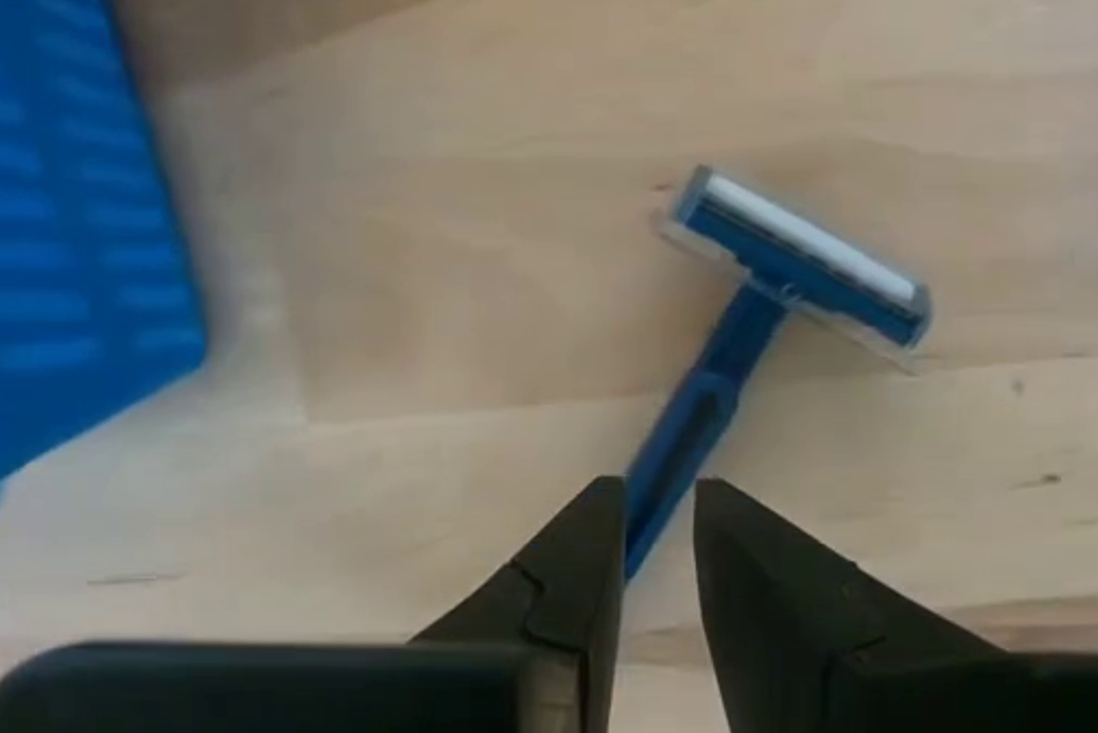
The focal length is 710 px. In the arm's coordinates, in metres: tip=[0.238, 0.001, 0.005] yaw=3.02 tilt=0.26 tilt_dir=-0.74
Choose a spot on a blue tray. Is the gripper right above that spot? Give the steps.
Blue tray: at (55, 294)
Going straight down, the gripper lands at: (677, 481)
Error right in the picture ≈ -0.090 m
Error up in the picture ≈ 0.031 m
Picture right, in the arm's axes = (cos(yaw), sin(yaw)) = (cos(3.02), sin(3.02)) = (-0.993, 0.121)
Picture up, in the arm's axes = (-sin(yaw), cos(yaw)) = (-0.121, -0.993)
Move = error right × picture right + error up × picture up = -0.090 × (-0.993, 0.121) + 0.031 × (-0.121, -0.993) = (0.086, -0.042) m
Goal = tip + move = (0.238, 0.001) + (0.086, -0.042) = (0.324, -0.041) m
Length of the move = √(0.086² + (-0.042)²) = 0.096 m
Lined up (within 0.02 m)? 0.096 ≥ 0.02, so no
